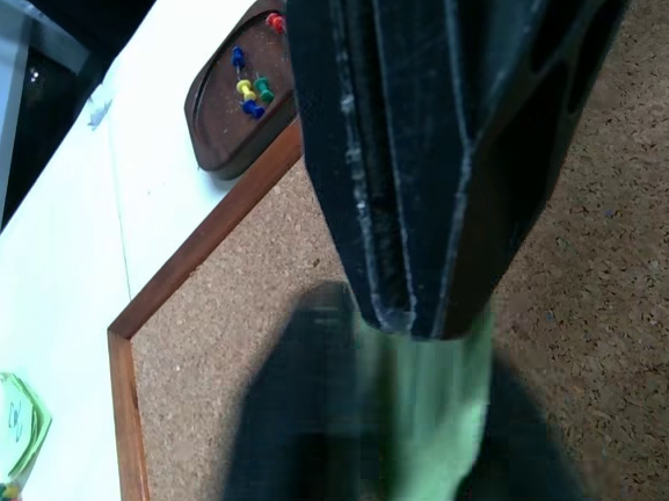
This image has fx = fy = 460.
Between the pushpins @ [249, 95] and the point at [596, 379], the one that comes first in depth is the point at [596, 379].
The depth at the point at [255, 229] is 202 millimetres.
The distance of the pushpins @ [249, 95] from the point at [167, 305] is about 114 millimetres.
The range from the camera to the point at [151, 282] is 242 millimetres.
The distance of the point at [255, 229] from the point at [215, 245] is about 29 millimetres.
The point at [664, 89] is at a depth of 115 millimetres.
The estimated depth of the point at [167, 305] from the camera is 230 millimetres.
